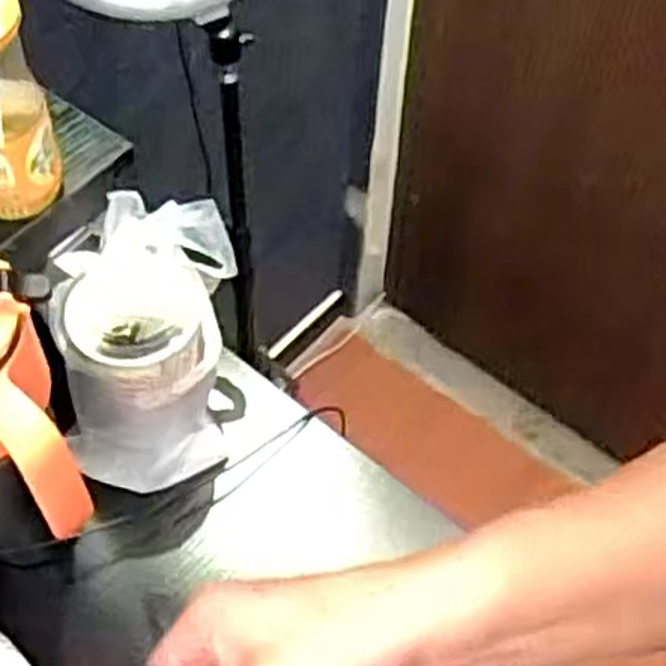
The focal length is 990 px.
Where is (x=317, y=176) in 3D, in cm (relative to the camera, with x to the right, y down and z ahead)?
(-2.8, -23.8, 156.0)

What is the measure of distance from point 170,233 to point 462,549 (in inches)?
13.95

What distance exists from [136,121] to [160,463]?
0.396 meters

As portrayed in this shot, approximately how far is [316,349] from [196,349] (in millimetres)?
1174

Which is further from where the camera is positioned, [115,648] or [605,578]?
[115,648]

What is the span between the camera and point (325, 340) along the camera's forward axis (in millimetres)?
1845

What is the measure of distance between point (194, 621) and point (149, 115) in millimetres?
662

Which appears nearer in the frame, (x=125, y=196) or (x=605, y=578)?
(x=605, y=578)

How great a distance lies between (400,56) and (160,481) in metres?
0.925

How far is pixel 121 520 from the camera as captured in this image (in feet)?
2.215

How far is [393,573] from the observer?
14.71 inches

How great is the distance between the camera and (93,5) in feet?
2.719

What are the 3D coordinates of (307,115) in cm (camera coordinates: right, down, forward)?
(-4.0, -30.4, 143.0)

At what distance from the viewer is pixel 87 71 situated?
0.902m

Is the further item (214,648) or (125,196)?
(125,196)

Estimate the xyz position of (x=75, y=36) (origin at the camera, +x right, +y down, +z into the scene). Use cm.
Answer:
(-22.4, -25.4, 86.0)

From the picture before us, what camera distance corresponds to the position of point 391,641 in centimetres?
35.6

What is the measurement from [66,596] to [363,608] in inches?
13.72

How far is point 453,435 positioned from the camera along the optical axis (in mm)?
1939

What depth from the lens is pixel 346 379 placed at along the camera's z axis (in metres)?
1.861

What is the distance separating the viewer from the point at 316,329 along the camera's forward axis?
1850 mm
